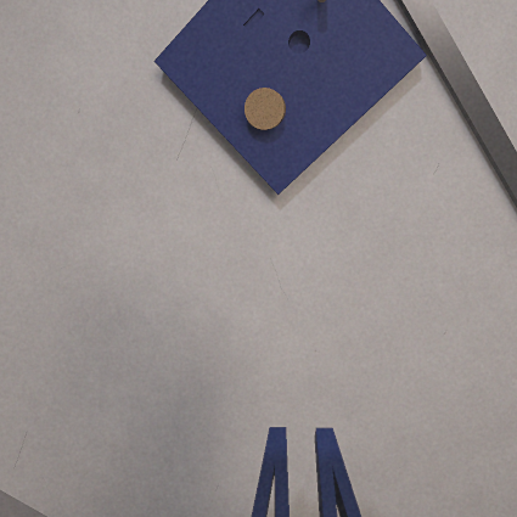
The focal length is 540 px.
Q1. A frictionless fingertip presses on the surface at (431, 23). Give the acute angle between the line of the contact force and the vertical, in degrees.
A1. 0 deg

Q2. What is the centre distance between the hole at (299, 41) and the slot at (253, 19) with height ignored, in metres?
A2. 0.026 m

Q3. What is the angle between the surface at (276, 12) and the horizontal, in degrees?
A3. 0 deg

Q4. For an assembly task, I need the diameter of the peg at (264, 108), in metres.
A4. 0.021 m

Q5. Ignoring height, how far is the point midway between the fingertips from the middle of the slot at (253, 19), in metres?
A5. 0.125 m

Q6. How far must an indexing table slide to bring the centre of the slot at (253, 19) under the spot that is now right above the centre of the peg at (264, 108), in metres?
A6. 0.045 m

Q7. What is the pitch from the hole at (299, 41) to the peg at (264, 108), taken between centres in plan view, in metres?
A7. 0.038 m

